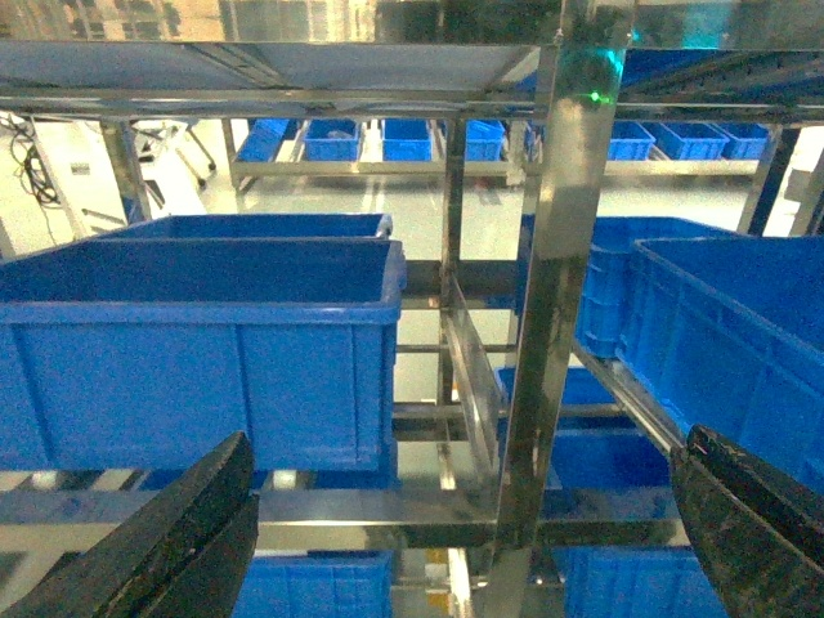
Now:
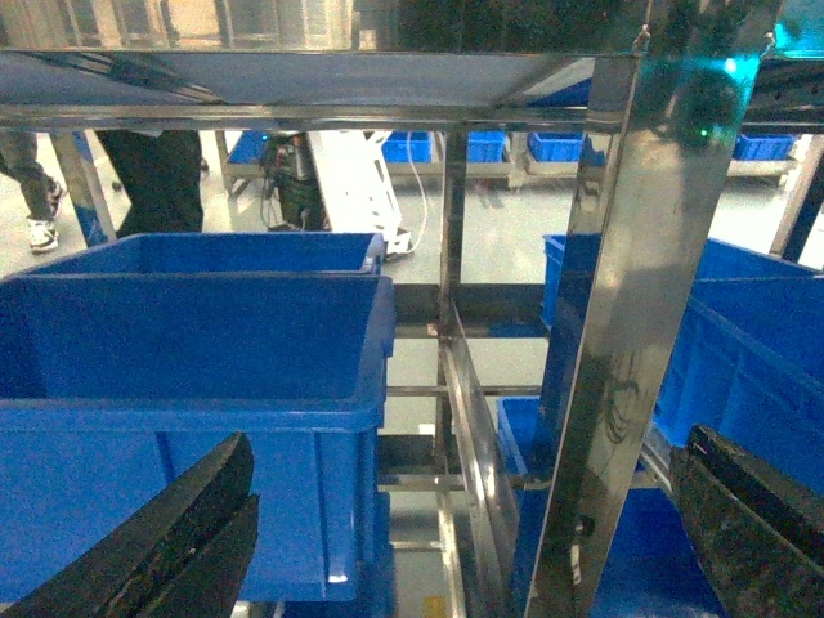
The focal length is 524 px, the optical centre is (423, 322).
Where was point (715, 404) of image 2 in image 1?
[663, 335]
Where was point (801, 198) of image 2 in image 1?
[762, 185]
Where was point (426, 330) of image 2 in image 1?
[428, 303]
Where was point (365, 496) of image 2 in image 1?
[386, 386]
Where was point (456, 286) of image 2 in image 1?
[456, 263]
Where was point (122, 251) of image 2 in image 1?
[161, 226]
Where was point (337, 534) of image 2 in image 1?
[365, 415]
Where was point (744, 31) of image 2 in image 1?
[615, 32]
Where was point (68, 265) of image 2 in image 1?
[120, 234]
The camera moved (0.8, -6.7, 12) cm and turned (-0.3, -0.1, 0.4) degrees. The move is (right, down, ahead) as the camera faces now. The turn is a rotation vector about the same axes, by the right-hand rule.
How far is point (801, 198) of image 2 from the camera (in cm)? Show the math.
In image 1: (762, 185)
Lens distortion: small
Without the rotation = (762, 185) rotated by (0.3, 0.1, -0.4) degrees = (763, 180)
Parallax in x = 763 − 801 = -38 px
Pixels from centre = 763 − 423 = 340 px
Depth = (focal length × move right − pixels from centre × move ahead) / parallax = (524 × 0.8 − 340 × 12) / (-38) = (419.2 − 4080) / (-38) = -3660.8 / (-38) = 96.3 cm
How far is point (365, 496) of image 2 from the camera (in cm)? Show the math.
In image 1: (386, 386)
Lens distortion: small
Without the rotation = (386, 386) rotated by (0.3, 0.1, -0.4) degrees = (387, 383)
Parallax in y = 383 − 496 = -113 px
Pixels from centre = 383 − 322 = 61 px
Depth = (focal length × move down − pixels from centre × move ahead) / parallax = (524 × (-6.7) − 61 × 12) / (-113) = (-3510.8 − 732) / (-113) = -4242.8 / (-113) = 37.5 cm
